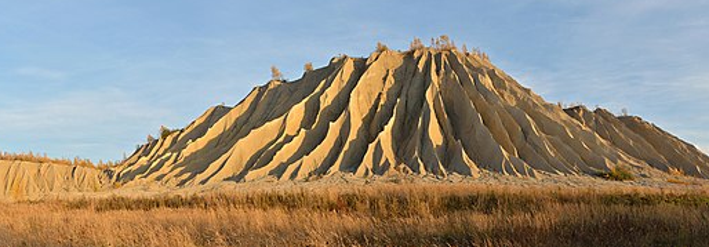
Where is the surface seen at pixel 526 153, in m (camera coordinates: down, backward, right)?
(1.99, -35.88, 11.21)

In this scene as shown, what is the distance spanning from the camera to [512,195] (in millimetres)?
18660

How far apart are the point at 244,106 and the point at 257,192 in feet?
96.8

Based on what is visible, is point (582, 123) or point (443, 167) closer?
point (443, 167)

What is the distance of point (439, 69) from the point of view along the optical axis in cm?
4707

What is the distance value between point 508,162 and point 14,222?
2710 cm

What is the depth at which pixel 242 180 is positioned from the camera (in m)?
35.6

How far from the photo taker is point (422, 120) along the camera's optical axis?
129 ft

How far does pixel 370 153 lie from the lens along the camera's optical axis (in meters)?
36.0

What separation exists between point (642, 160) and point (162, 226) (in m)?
36.9

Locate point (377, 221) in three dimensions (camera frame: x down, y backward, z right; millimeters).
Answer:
(2108, -11619, 482)

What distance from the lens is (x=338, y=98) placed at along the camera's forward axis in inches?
1791

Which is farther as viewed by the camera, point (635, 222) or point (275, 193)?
point (275, 193)

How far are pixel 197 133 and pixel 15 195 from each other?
16498 mm

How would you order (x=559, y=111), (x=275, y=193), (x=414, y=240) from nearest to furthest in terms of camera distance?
(x=414, y=240)
(x=275, y=193)
(x=559, y=111)

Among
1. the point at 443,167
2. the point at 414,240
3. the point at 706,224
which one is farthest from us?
the point at 443,167

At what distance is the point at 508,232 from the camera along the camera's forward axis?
965 centimetres

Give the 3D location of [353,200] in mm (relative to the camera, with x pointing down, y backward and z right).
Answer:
(2610, -18194, -35)

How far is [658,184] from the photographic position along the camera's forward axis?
97.6 feet

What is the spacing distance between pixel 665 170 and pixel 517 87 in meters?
13.2

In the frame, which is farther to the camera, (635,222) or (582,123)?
(582,123)

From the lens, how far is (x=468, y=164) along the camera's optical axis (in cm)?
3327

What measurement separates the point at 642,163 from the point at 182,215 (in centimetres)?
3329
